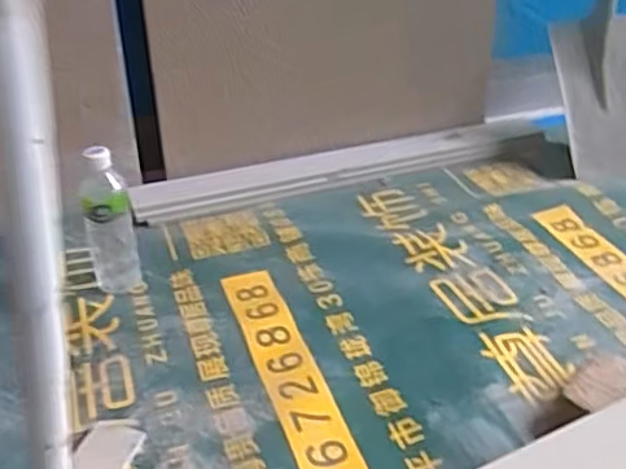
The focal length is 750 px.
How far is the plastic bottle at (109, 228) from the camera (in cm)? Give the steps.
Endpoints: (93, 146), (122, 292)
True size ≈ 19.9 cm
Size in the image = √((122 - 93)² + (292 - 146)²) = 149 px
Depth = focal length × true size / size in the image = 750 × 19.9 / 149 = 100.2 cm
